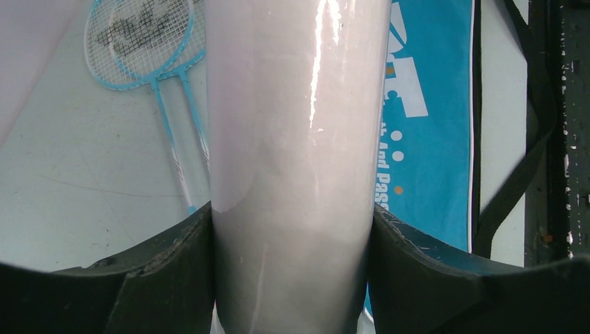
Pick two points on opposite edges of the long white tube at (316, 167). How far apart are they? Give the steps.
Physical span: about 5.7 cm
Edges: (210, 167), (376, 167)
Span in pixels = 376 - 210 = 166 px
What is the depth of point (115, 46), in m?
0.47
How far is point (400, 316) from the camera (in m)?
0.09
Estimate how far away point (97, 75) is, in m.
0.46
